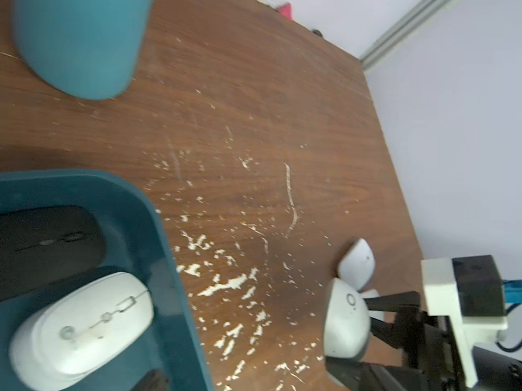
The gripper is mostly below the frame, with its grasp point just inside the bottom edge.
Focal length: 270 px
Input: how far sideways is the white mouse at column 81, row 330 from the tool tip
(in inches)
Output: left by 5.1 in
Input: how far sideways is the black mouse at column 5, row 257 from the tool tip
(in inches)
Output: left by 6.9 in
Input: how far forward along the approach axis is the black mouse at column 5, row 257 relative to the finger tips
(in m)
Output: about 0.097 m
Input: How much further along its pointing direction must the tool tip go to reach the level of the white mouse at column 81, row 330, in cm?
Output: about 8.4 cm
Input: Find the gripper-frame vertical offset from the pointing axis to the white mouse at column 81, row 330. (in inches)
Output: down by 2.6 in
